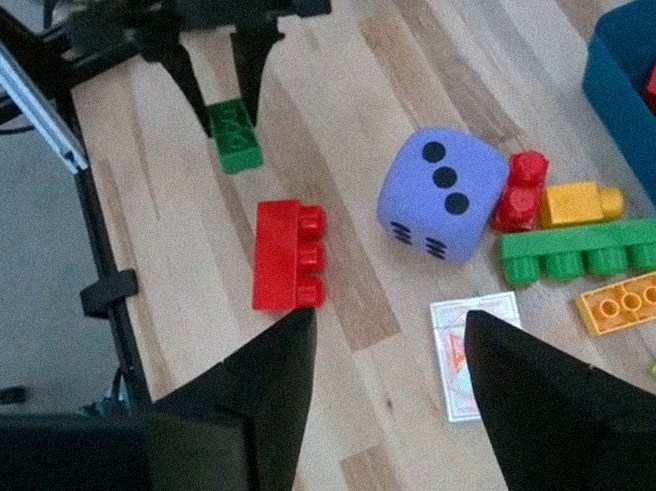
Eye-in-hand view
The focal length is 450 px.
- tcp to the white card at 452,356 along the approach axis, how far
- 19.8 cm
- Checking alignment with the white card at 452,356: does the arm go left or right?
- right
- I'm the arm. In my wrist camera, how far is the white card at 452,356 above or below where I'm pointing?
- 14.3 cm down
